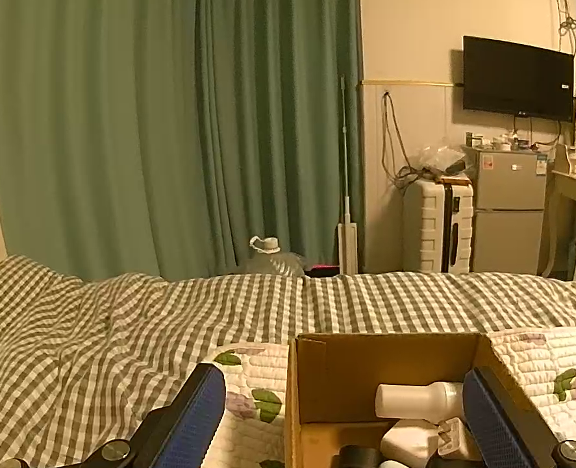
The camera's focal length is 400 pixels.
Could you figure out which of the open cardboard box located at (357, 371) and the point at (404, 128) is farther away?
the point at (404, 128)
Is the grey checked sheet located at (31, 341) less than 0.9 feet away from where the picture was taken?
no
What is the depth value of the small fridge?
approx. 6 feet
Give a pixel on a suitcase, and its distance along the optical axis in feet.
(434, 225), 6 feet
